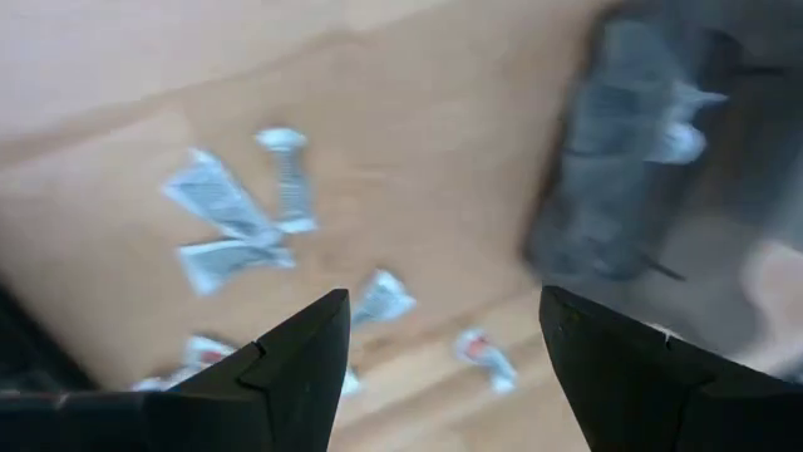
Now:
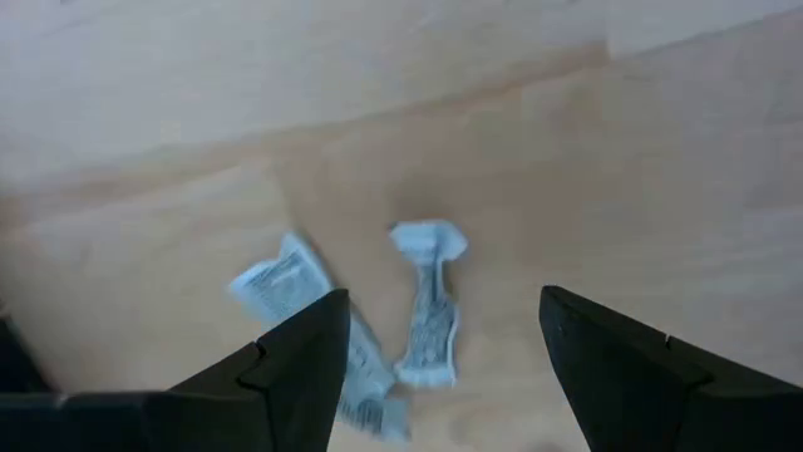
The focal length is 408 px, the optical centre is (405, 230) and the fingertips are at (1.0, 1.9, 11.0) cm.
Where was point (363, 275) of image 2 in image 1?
[245, 163]
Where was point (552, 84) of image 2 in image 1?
[325, 52]
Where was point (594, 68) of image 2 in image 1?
[347, 42]
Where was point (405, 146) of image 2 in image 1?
[255, 88]
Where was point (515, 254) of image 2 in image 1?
[333, 142]
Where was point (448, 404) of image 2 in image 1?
[316, 244]
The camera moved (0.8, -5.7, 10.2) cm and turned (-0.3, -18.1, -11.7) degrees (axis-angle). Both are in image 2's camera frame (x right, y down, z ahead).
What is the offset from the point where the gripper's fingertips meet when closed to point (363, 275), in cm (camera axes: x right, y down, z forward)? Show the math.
Match in image 1: (245, 163)
Lens distortion: small
Corrected for the turn = (245, 163) rotated by (0.3, 18.1, 11.7) degrees = (396, 149)
Parallax in y = 149 - 275 = -126 px
Pixels from centre = 149 - 230 = -81 px
Depth = (focal length × move down - pixels from centre × move ahead) / parallax = (408 × (-5.7) - (-81) × 10.2) / (-126) = (-2325.6 - (-826.2)) / (-126) = -1499.4 / (-126) = 11.9 cm
Right of the camera = (x - centre x) × depth / focal length = (363 - 405) × 11.9 / 408 = -1.2 cm
Down from the camera = (y - centre y) × depth / focal length = (275 - 230) × 11.9 / 408 = 1.3 cm
Offset = (right, down, depth) - fingertips = (-1.2, 1.3, 11.9) - (1.0, 1.9, 11.0) = (-2.2, -0.6, 0.9) cm
Would closing now pinch that exact spot? maybe
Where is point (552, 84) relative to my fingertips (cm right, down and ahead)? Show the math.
Match in image 1: (325, 52)
Lens distortion: small
Corrected for the turn = (325, 52) rotated by (0.3, 18.1, 11.7) degrees = (492, 50)
Parallax in x = 492 - 552 = -60 px
Pixels from centre = 492 - 405 = 87 px
Depth = (focal length × move right - pixels from centre × move ahead) / parallax = (408 × 0.8 - 87 × 10.2) / (-60) = (326.4 - 887.4) / (-60) = -561 / (-60) = 9.3 cm
Right of the camera = (x - centre x) × depth / focal length = (552 - 405) × 9.3 / 408 = 3.4 cm
Down from the camera = (y - centre y) × depth / focal length = (84 - 230) × 9.3 / 408 = -3.3 cm
Offset = (right, down, depth) - fingertips = (3.4, -3.3, 9.3) - (1.0, 1.9, 11.0) = (2.4, -5.2, -1.7) cm
Would closing now pinch that exact spot? no
